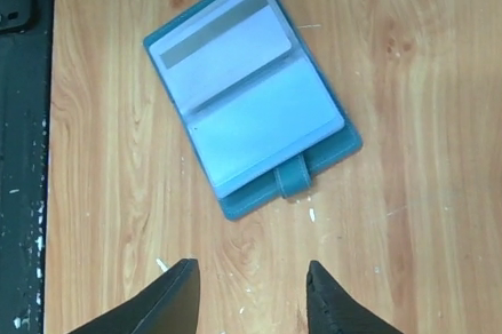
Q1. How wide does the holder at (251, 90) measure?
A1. 3.9 in

